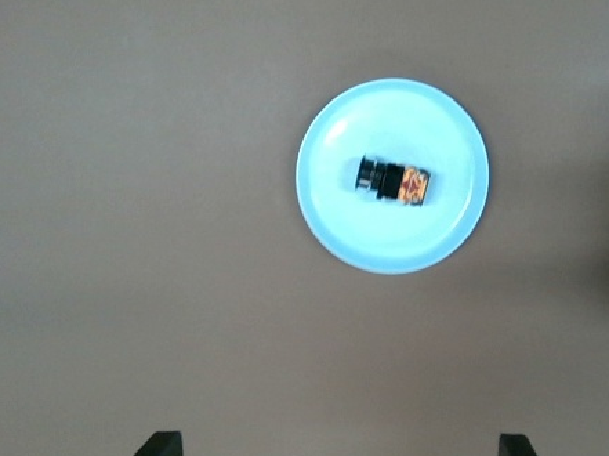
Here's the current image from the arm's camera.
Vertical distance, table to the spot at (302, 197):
17 mm
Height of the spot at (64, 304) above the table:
0 mm
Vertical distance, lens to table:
540 mm
